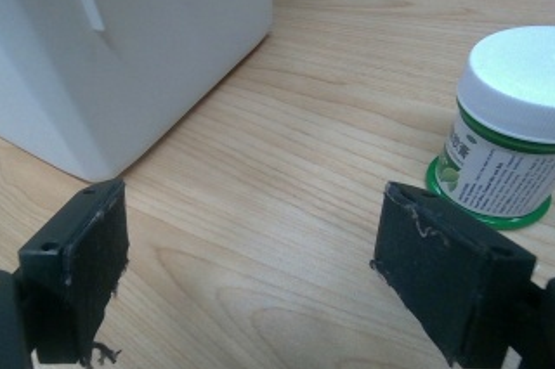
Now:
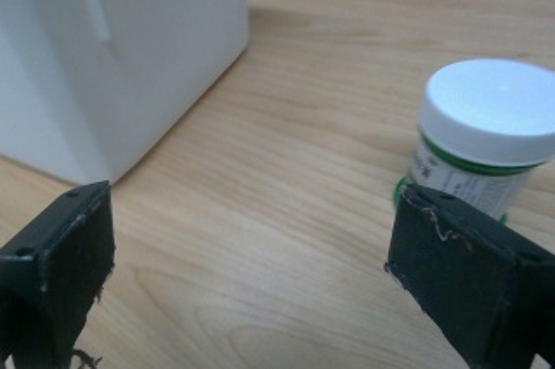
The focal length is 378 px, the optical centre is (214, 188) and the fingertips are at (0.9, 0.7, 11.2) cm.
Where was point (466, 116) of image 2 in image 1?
[512, 89]
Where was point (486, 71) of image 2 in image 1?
[537, 40]
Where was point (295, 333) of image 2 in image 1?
[320, 316]
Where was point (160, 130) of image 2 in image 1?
[181, 109]
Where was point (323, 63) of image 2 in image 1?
[352, 37]
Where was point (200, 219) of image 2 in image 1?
[222, 198]
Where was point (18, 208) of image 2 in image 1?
[42, 187]
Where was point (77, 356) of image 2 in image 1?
[97, 348]
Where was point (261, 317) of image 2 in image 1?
[284, 299]
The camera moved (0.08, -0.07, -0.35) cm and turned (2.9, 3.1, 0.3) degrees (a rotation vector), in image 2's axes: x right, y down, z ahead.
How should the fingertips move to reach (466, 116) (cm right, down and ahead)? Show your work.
In image 1: (512, 89)
Lens distortion: small
With the camera's turn undone = (512, 89) rotated by (-2.9, -3.1, -0.3) degrees = (477, 111)
Parallax in x = 477 − 466 = 11 px
Pixels from centre = 477 − 214 = 263 px
Depth = (focal length × move right − pixels from centre × move ahead) / parallax = (378 × 0.08 − 263 × (-0.35)) / 11 = (30.24 − (-92.05)) / 11 = 122.29 / 11 = 11.1 cm
Right of the camera = (x − centre x) × depth / focal length = (466 − 214) × 11.1 / 378 = 7.4 cm
Down from the camera = (y − centre y) × depth / focal length = (116 − 188) × 11.1 / 378 = -2.1 cm
Offset = (right, down, depth) − fingertips = (7.4, -2.1, 11.1) − (0.9, 0.7, 11.2) = (6.5, -2.8, -0.1) cm
Between the fingers? no
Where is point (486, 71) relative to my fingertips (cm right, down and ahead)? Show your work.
In image 1: (537, 40)
Lens distortion: small
With the camera's turn undone = (537, 40) rotated by (-2.9, -3.1, -0.3) degrees = (497, 66)
Parallax in x = 497 − 486 = 11 px
Pixels from centre = 497 − 214 = 283 px
Depth = (focal length × move right − pixels from centre × move ahead) / parallax = (378 × 0.08 − 283 × (-0.35)) / 11 = (30.24 − (-99.05)) / 11 = 129.29 / 11 = 11.8 cm
Right of the camera = (x − centre x) × depth / focal length = (486 − 214) × 11.8 / 378 = 8.5 cm
Down from the camera = (y − centre y) × depth / focal length = (71 − 188) × 11.8 / 378 = -3.7 cm
Offset = (right, down, depth) − fingertips = (8.5, -3.7, 11.8) − (0.9, 0.7, 11.2) = (7.6, -4.4, 0.6) cm
Between the fingers? no
